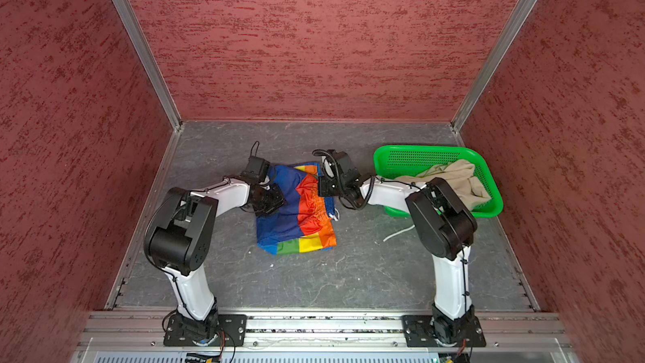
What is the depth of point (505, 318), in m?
0.79
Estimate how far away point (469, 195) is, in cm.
93.4
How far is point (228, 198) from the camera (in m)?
0.64
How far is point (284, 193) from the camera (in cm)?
98.5
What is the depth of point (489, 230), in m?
0.95
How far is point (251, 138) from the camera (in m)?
1.18
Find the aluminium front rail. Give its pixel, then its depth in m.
(101, 329), 0.772 m
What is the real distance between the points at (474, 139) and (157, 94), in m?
1.25
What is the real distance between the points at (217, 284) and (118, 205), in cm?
38.3
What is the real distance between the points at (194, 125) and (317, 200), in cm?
62.8
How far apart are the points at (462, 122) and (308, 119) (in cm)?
65.4
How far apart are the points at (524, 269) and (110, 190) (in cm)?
127.3
